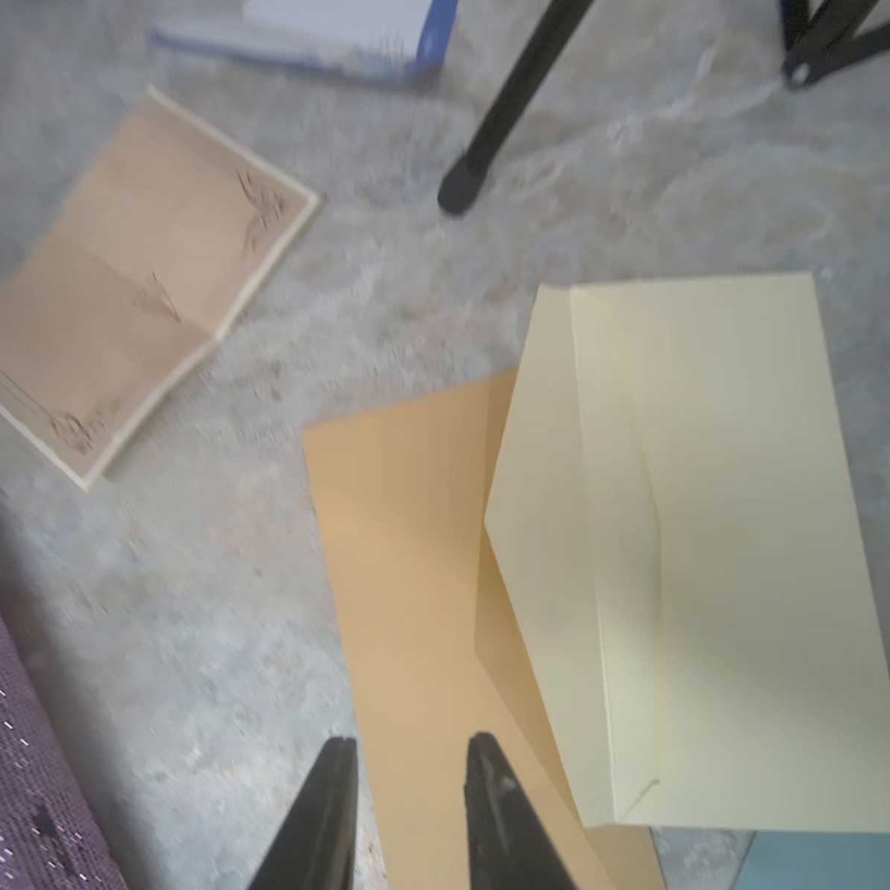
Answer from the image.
In this photo, with respect to the brown envelope at (401, 465), does the cream envelope at (673, 521) appear left or right?
right

I need to know whether the cream envelope at (673, 521) is narrow enough for fingers that open to 20 centimetres. Is it? True or false?
True.

